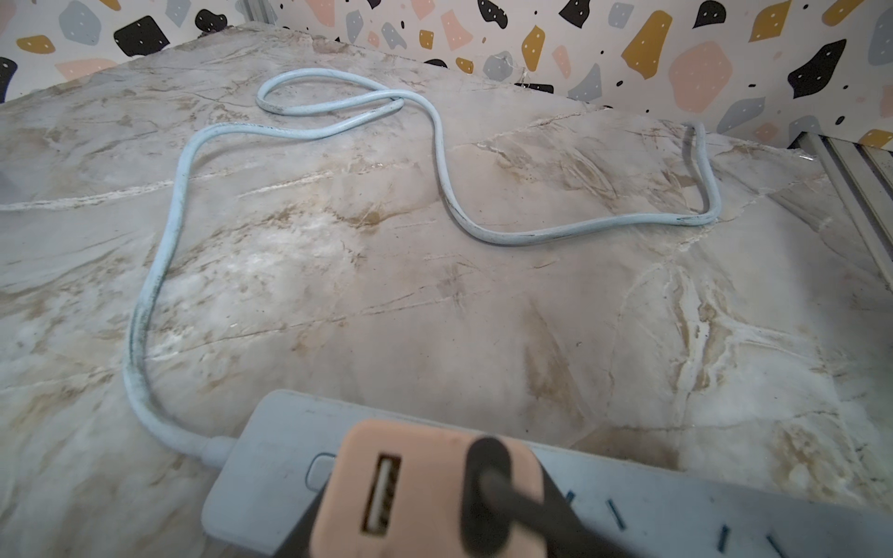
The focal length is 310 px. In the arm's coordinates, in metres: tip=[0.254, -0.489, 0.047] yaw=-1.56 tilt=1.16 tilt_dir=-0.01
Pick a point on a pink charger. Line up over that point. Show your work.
Pink charger: pixel (415, 462)
Going straight down, the gripper lands at: (441, 467)
Gap right in the image ≈ -0.007 m
Gap up in the image ≈ -0.007 m
Image right, in the arm's axes = (cos(yaw), sin(yaw)) = (cos(-1.56), sin(-1.56)) = (0.011, -1.000)
Image up, in the arm's axes = (-sin(yaw), cos(yaw)) = (1.000, 0.011)
Move = gap right · image right + gap up · image up = -0.007 · (0.011, -1.000) + (-0.007) · (1.000, 0.011) = (-0.007, 0.007) m
Target = tip + move = (0.254, -0.489) + (-0.007, 0.007) = (0.247, -0.482) m
Distance to move = √((-0.007)² + 0.007²) = 0.010 m
Already lined up (within 0.02 m)? 0.010 < 0.02, so yes
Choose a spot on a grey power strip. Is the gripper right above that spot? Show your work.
Grey power strip: pixel (280, 435)
Going straight down, the gripper lands at: (441, 467)
Gap right in the image ≈ -0.056 m
Gap up in the image ≈ 0.011 m
Image right, in the arm's axes = (cos(yaw), sin(yaw)) = (cos(-1.56), sin(-1.56)) = (0.011, -1.000)
Image up, in the arm's axes = (-sin(yaw), cos(yaw)) = (1.000, 0.011)
Move = gap right · image right + gap up · image up = -0.056 · (0.011, -1.000) + 0.011 · (1.000, 0.011) = (0.010, 0.056) m
Target = tip + move = (0.254, -0.489) + (0.010, 0.056) = (0.264, -0.433) m
Distance to move = √(0.010² + 0.056²) = 0.057 m
Lined up (within 0.02 m)? 0.057 ≥ 0.02, so no
